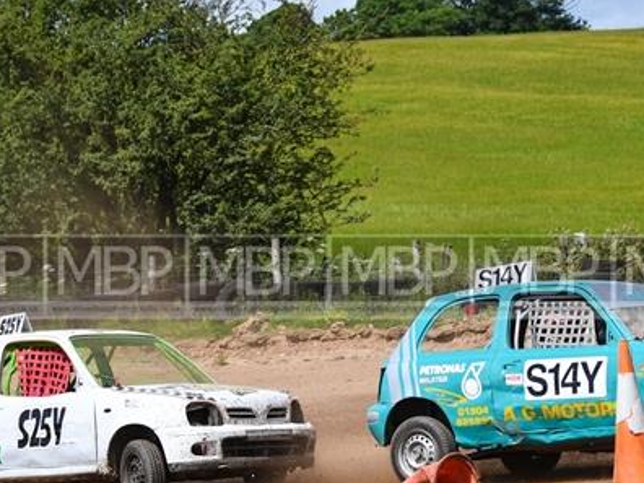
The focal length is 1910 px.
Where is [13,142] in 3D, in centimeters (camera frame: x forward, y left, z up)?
(3030, 485, 156)

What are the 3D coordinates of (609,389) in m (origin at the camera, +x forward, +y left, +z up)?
(14.80, -2.24, -1.16)

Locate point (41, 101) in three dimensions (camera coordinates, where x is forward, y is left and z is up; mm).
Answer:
(30393, 4431, 2209)

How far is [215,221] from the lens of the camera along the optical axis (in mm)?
29320

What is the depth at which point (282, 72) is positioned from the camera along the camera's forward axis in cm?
3155

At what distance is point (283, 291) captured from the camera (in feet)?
88.9

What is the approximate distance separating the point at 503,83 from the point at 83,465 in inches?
2364

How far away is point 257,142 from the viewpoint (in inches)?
1186

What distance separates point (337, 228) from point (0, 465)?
2746 cm

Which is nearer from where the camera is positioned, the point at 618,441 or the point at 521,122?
the point at 618,441

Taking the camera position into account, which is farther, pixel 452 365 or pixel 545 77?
pixel 545 77

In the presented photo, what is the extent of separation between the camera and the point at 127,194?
29.9 meters

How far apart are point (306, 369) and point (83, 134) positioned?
800cm

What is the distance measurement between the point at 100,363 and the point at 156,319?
1013 cm

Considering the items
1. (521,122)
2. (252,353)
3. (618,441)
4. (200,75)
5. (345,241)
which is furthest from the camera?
(521,122)

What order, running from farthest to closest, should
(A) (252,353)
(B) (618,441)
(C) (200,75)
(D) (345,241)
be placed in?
(D) (345,241) > (C) (200,75) > (A) (252,353) > (B) (618,441)

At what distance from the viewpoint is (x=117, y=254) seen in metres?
28.7

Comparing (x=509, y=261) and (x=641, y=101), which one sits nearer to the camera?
(x=509, y=261)

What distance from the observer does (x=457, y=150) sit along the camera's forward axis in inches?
2343

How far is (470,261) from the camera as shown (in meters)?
27.3

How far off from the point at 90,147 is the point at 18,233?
1771mm

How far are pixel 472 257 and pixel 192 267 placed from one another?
4211 millimetres

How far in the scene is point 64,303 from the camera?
90.5 feet
